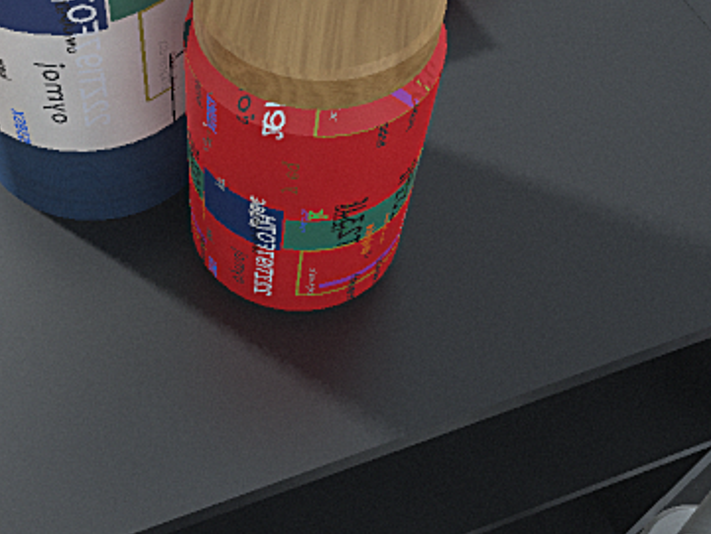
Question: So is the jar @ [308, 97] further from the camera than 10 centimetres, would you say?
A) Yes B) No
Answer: A

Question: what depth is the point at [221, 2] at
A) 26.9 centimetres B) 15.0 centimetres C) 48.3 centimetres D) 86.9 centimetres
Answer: A

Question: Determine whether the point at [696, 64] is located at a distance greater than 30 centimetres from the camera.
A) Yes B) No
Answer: A

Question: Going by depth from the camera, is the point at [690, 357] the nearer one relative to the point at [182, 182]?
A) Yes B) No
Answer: B

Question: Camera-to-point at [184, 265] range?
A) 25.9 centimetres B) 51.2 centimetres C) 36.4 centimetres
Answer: C

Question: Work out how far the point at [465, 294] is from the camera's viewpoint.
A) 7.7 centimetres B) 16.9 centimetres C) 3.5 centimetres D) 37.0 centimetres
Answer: D

